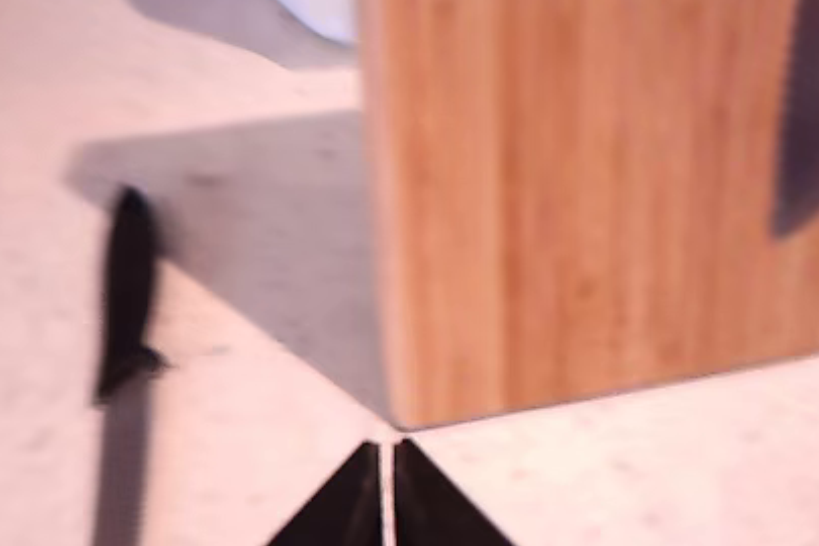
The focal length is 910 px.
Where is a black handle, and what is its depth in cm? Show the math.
Location: (126, 298)
Endpoints: (104, 294), (155, 298)
Span in pixels = √((155 − 104)² + (298 − 294)²) = 51 px
Real span ≈ 2.0 cm
Distance from the camera = focal length × real span ÷ span in pixels = 910 × 2.0 ÷ 51 = 35.7 cm
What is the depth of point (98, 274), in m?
0.380
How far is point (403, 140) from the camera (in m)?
0.252
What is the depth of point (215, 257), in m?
0.389
